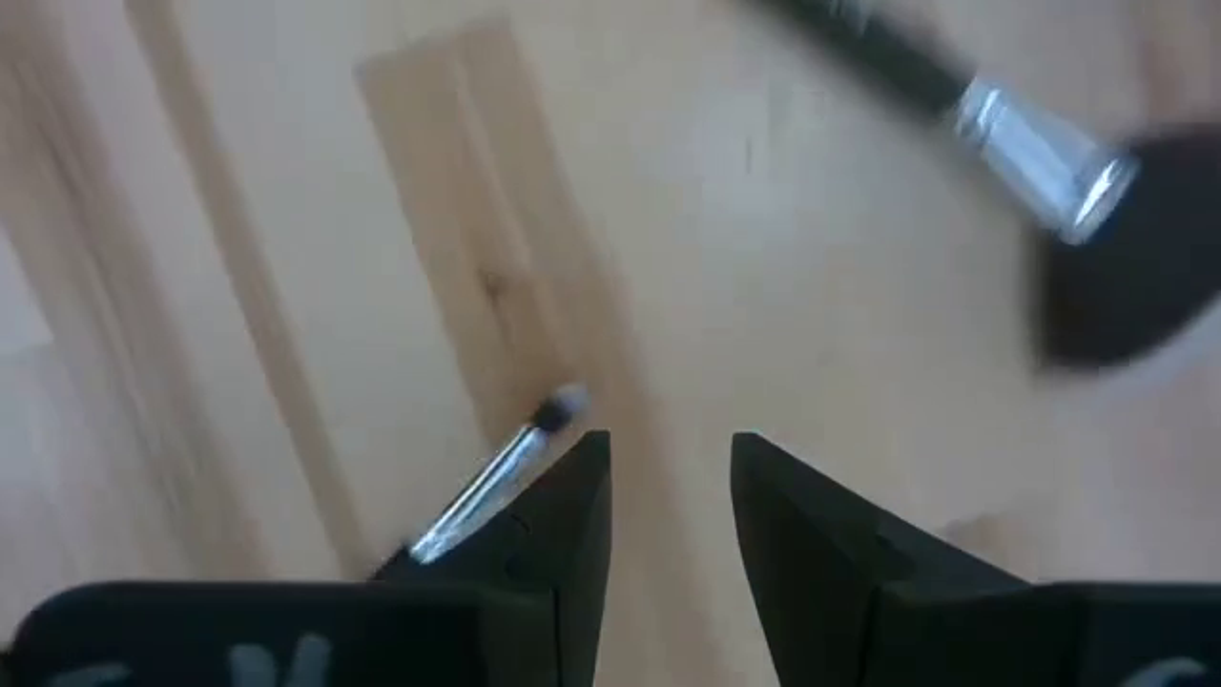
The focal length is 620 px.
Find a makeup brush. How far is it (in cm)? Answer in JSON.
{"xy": [1120, 203], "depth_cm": 14.8}
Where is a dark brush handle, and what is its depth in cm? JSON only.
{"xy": [884, 50], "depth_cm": 14.1}
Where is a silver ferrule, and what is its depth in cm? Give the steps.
Pixel: (1065, 174)
Endpoints: (1016, 196), (1058, 119)
Size in the image = sqrt((1058 - 1016)^2 + (196 - 119)^2) = 88 px
True size ≈ 2.1 cm
Distance from the camera = focal length * true size / size in the image = 620 * 2.1 / 88 = 14.8 cm
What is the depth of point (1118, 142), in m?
0.15
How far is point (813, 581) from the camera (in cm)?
7.2
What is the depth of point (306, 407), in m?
0.14
